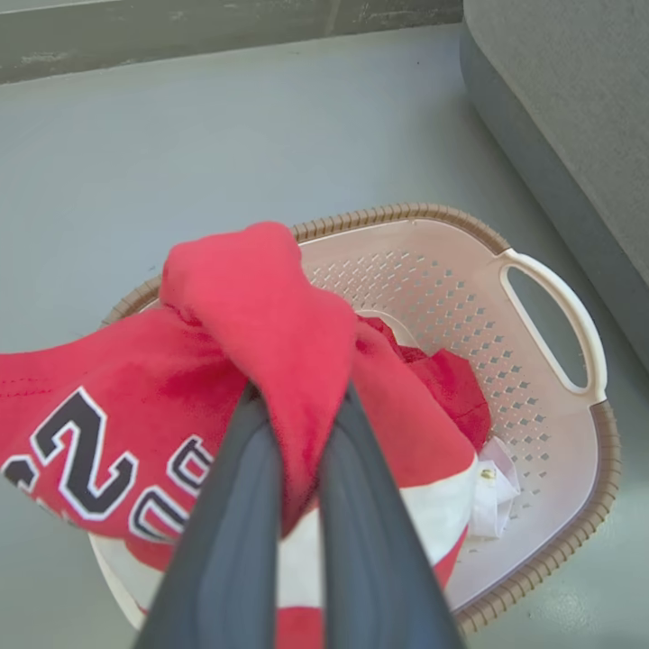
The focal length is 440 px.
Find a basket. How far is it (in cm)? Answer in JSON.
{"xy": [414, 260], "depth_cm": 33.7}
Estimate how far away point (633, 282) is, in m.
0.375
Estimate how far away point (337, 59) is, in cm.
54.3
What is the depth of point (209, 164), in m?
0.457
